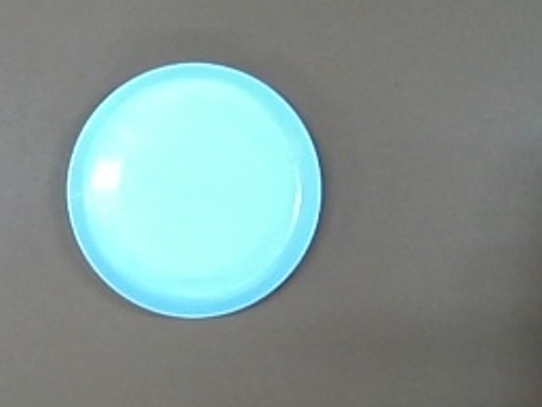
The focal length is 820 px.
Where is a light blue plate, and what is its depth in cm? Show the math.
Position in the image: (195, 188)
Endpoints: (68, 190), (321, 190)
Size in the image = 321 - 68 = 253 px
True size ≈ 18.6 cm
Depth = focal length * true size / size in the image = 820 * 18.6 / 253 = 60.3 cm
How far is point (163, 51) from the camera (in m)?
0.61
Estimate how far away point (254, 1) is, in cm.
61.0
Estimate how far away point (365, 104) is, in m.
0.61
